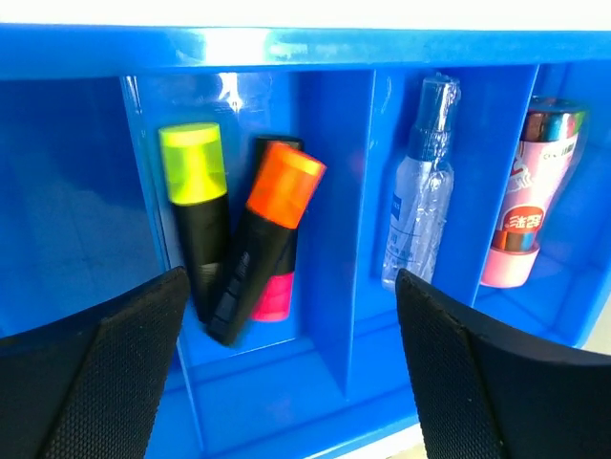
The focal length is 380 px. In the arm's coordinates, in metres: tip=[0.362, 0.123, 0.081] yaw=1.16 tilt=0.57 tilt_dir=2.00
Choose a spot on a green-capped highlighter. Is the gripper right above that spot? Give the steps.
Green-capped highlighter: pixel (192, 152)
Spot straight below the gripper: (264, 240)
Error right in the picture ≈ -0.026 m
Error up in the picture ≈ 0.041 m
Picture right, in the arm's axes = (cos(yaw), sin(yaw)) = (cos(1.16), sin(1.16)) = (0.399, 0.917)
Picture up, in the arm's axes = (-sin(yaw), cos(yaw)) = (-0.917, 0.399)
Move = error right * picture right + error up * picture up = -0.026 * (0.399, 0.917) + 0.041 * (-0.917, 0.399) = (-0.048, -0.007) m
Target = tip + move = (0.362, 0.123) + (-0.048, -0.007) = (0.314, 0.116) m
Distance to move = sqrt((-0.048)^2 + (-0.007)^2) = 0.049 m
Lined up (within 0.02 m)? 0.049 >= 0.02, so no
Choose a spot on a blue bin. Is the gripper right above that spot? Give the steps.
Blue bin: pixel (312, 382)
Spot straight below the gripper: (264, 240)
Error right in the picture ≈ 0.025 m
Error up in the picture ≈ -0.099 m
Picture right, in the arm's axes = (cos(yaw), sin(yaw)) = (cos(1.16), sin(1.16)) = (0.399, 0.917)
Picture up, in the arm's axes = (-sin(yaw), cos(yaw)) = (-0.917, 0.399)
Move = error right * picture right + error up * picture up = 0.025 * (0.399, 0.917) + (-0.099) * (-0.917, 0.399) = (0.101, -0.017) m
Target = tip + move = (0.362, 0.123) + (0.101, -0.017) = (0.463, 0.106) m
Distance to move = sqrt(0.101^2 + (-0.017)^2) = 0.102 m
Lined up (within 0.02 m)? 0.102 >= 0.02, so no
